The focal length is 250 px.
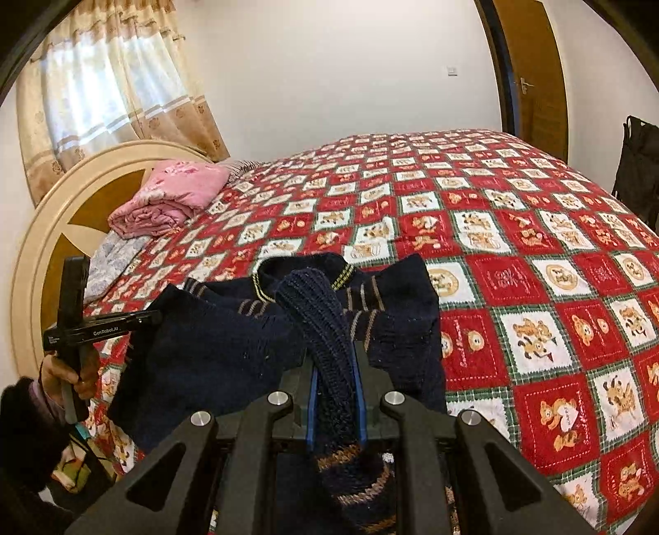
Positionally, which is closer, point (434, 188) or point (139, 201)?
point (434, 188)

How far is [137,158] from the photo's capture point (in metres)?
0.966

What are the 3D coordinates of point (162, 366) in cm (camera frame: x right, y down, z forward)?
(-21.2, 10.4, 25.3)

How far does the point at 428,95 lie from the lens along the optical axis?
158.6cm

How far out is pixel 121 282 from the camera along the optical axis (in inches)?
26.21

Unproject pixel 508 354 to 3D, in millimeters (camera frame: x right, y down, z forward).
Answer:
(177, 71, 203)

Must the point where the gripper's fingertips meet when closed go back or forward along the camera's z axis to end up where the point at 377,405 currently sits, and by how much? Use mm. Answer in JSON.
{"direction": "back", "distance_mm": 54}

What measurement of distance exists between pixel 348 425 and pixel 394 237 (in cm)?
36.3

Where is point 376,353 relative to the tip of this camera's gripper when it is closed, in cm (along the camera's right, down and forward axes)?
(4.0, 2.9, 10.2)

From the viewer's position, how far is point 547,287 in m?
0.240

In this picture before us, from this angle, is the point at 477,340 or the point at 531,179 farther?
the point at 531,179

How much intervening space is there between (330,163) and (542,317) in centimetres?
91.9

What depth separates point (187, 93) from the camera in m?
1.182

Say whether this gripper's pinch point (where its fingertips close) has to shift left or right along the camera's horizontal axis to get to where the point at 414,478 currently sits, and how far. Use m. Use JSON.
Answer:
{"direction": "right", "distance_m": 0.018}

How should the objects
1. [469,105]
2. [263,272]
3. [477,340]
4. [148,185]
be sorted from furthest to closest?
[469,105]
[148,185]
[263,272]
[477,340]

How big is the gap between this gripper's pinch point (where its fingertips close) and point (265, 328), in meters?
0.153

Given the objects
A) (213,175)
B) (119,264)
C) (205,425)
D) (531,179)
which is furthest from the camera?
(213,175)

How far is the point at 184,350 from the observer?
26.2cm

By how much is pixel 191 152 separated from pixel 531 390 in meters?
1.963

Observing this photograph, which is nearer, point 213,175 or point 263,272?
point 263,272

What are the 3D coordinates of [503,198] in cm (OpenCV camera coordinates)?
(36.0, -18.0, 42.4)

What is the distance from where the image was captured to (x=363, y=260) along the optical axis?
385 mm

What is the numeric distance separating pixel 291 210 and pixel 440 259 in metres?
0.409

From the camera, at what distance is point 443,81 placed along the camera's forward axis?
4.858 ft

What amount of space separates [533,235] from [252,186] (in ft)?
3.359

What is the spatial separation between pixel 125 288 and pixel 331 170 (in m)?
0.797

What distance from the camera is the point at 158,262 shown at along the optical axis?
0.666 m
